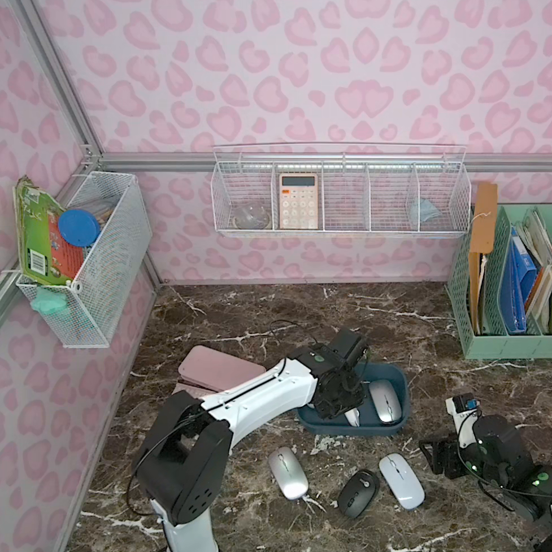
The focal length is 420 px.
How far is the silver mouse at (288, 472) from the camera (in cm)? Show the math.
Endpoints: (275, 446), (301, 498)
Actual size ≈ 11.6 cm
Size in pixels = √((301 - 275)² + (498 - 446)²) = 58 px
Depth = focal length · actual size / size in pixels = 420 · 11.6 / 58 = 84.0 cm
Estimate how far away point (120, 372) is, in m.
1.09
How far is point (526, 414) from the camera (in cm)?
96.3
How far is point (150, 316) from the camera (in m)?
1.19
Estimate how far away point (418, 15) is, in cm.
78.0
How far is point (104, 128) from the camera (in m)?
0.92
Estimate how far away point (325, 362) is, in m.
0.67
